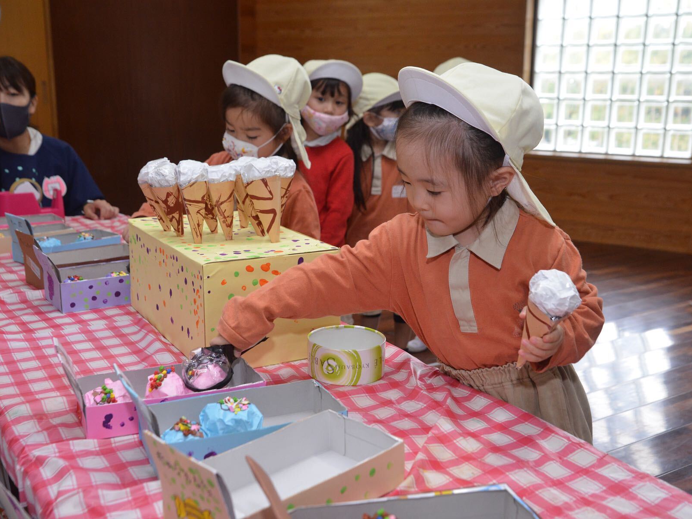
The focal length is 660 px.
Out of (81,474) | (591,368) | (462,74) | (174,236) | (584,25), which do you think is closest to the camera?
(81,474)

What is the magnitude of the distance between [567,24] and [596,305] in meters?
4.86

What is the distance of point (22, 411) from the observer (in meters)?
1.05

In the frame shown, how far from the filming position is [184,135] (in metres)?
5.76

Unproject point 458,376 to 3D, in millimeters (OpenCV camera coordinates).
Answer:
(209, 217, 1219)

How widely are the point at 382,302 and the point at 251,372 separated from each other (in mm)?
318

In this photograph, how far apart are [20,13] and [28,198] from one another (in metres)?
2.83

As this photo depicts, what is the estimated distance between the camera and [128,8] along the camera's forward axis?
5.13m

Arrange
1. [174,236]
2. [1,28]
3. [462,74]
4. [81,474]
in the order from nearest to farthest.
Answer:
[81,474]
[462,74]
[174,236]
[1,28]

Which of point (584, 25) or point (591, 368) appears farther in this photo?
point (584, 25)

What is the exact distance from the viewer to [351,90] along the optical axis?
2.66 meters

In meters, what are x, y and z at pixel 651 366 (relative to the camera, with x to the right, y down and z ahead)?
(1.33, 0.47, 2.88)

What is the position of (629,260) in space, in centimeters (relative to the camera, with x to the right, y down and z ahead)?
(202, 1, 471)

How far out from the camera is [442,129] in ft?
3.49

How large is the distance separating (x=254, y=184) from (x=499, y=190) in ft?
1.74

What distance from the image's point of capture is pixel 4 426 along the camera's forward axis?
1015mm

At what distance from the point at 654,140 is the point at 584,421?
452 centimetres

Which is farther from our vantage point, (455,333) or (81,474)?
(455,333)

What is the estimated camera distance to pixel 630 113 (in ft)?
17.2

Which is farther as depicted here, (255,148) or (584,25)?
(584,25)

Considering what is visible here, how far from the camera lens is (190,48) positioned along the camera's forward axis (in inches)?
222

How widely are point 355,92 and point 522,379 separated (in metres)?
1.76

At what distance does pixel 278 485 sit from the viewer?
857 millimetres
